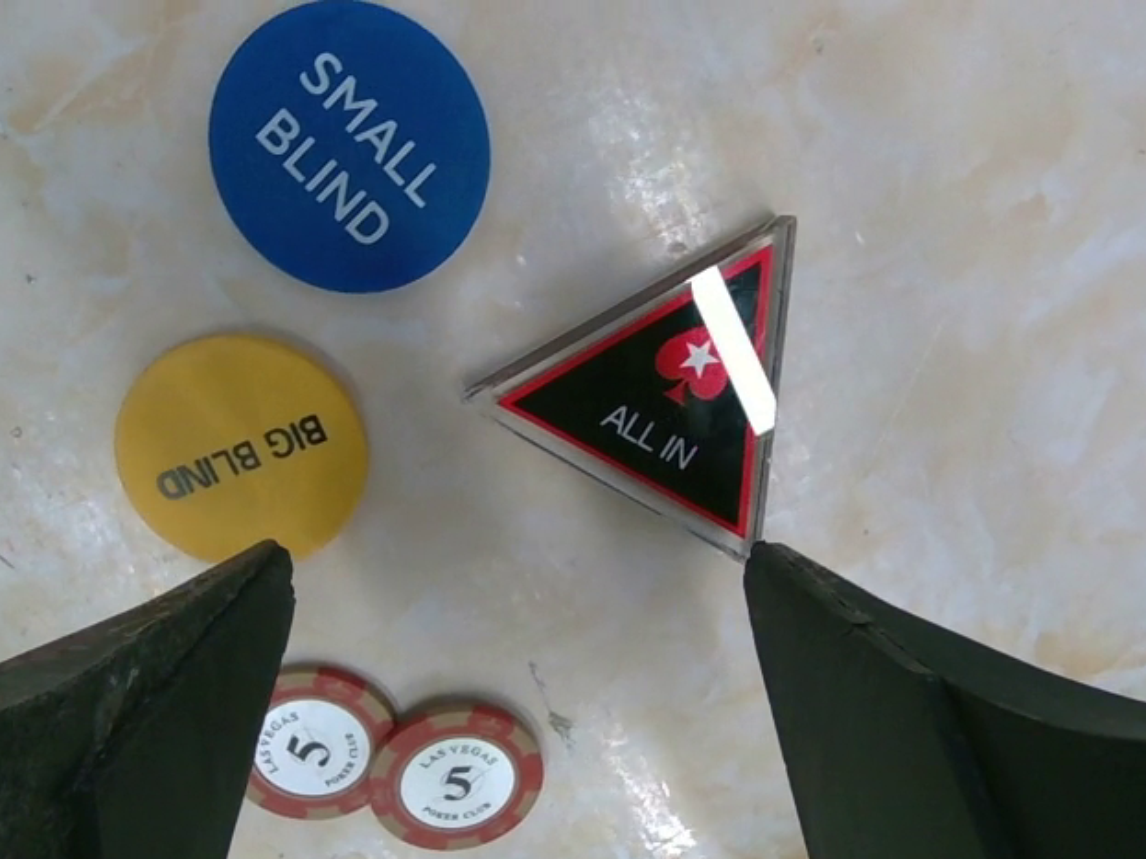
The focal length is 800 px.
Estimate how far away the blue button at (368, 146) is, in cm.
13.8
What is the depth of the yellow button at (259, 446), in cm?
15.5
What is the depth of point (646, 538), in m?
0.171
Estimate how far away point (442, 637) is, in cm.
17.4
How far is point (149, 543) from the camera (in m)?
0.162
